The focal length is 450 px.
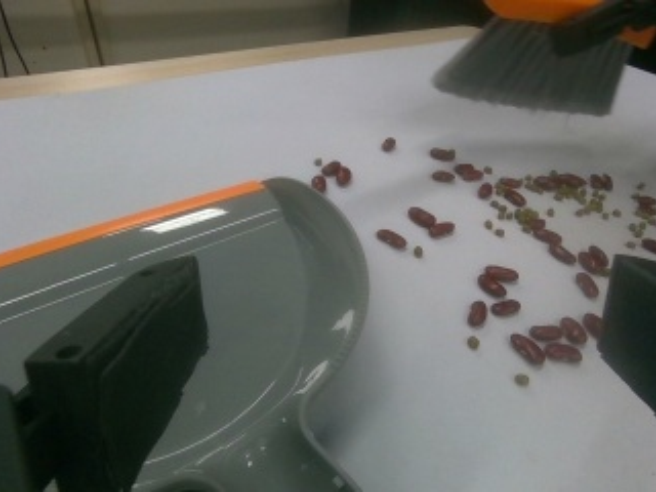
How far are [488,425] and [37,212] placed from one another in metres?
0.23

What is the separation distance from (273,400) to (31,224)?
152 millimetres

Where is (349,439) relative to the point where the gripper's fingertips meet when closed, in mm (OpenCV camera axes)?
(-10, 58, 38)

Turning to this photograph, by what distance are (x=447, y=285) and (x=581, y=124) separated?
0.26 metres

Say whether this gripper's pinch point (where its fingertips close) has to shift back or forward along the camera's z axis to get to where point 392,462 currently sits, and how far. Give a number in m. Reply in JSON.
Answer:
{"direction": "forward", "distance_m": 0.033}

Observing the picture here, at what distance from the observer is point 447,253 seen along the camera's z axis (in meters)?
0.23

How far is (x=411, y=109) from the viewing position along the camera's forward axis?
0.36 metres

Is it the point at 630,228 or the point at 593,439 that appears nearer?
the point at 593,439

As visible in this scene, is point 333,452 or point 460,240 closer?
point 333,452

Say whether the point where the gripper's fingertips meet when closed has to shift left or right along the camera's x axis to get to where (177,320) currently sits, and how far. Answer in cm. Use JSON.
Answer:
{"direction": "left", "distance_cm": 4.4}

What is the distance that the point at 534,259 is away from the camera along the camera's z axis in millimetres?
230

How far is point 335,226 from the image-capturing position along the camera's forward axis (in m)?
0.22

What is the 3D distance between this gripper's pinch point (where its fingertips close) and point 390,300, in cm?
9.1

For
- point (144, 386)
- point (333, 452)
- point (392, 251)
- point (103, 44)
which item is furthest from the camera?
point (103, 44)

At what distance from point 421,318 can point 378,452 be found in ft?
0.21

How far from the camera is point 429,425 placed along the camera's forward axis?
156mm

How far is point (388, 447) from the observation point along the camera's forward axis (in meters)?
0.15

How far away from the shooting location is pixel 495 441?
6.01 inches

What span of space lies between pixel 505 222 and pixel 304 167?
12.7cm

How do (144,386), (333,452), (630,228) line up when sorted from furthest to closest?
1. (630,228)
2. (333,452)
3. (144,386)

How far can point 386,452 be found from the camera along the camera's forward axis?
148 millimetres

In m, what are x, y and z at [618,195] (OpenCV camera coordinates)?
(0.196, -0.034, 0.287)

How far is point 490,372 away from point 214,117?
9.91 inches

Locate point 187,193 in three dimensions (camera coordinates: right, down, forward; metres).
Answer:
(-0.077, -0.029, 0.250)

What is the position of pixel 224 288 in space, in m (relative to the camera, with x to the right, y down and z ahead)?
(-0.045, 0.018, 0.197)

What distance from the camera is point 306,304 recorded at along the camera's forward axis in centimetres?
19.5

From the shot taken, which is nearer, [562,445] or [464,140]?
[562,445]
